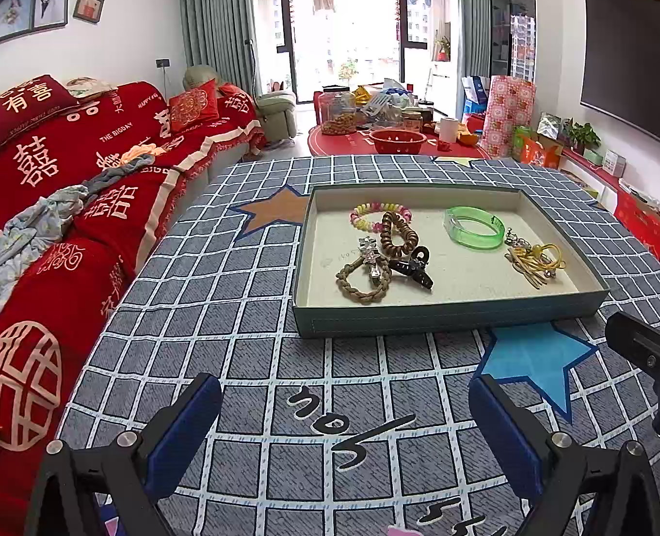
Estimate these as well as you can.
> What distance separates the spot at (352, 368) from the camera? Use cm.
20.2 centimetres
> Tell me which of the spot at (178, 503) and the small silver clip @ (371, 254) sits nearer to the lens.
the spot at (178, 503)
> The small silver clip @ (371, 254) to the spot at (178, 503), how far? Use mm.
257 millimetres
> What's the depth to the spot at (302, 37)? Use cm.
356.7 centimetres
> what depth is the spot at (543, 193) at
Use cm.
42.4 centimetres
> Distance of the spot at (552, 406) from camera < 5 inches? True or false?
false
